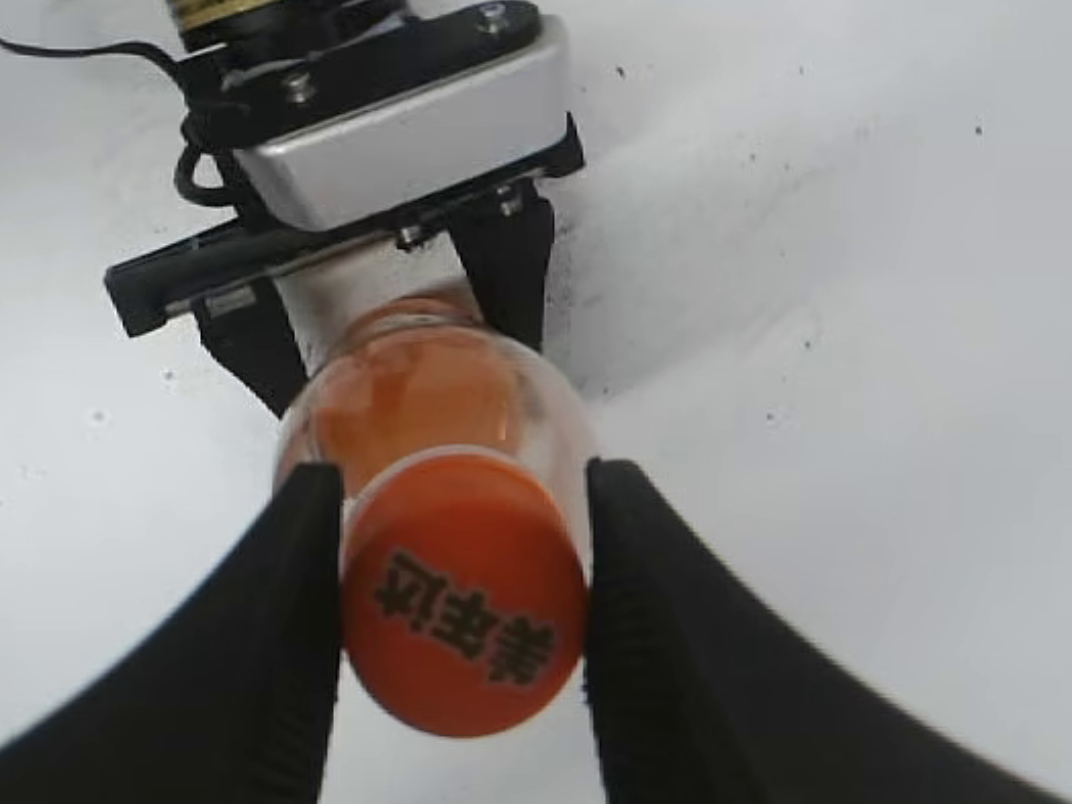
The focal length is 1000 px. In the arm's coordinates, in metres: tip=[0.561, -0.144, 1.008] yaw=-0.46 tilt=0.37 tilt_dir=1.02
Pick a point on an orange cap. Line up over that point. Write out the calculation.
Orange cap: at (461, 584)
Where the gripper would land: (468, 547)
Error right in the image ≈ -0.002 m
Error up in the image ≈ -0.001 m
Image right, in the arm's axes = (cos(yaw), sin(yaw)) = (cos(-0.46), sin(-0.46)) = (0.896, -0.444)
Image up, in the arm's axes = (-sin(yaw), cos(yaw)) = (0.444, 0.896)
Move = error right × image right + error up × image up = -0.002 × (0.896, -0.444) + (-0.001) × (0.444, 0.896) = (-0.002, 0.000) m
Target = tip + move = (0.561, -0.144) + (-0.002, 0.000) = (0.559, -0.144) m
Length of the move = √((-0.002)² + 0.000²) = 0.002 m
Already lined up (within 0.02 m)? 0.002 < 0.02, so yes
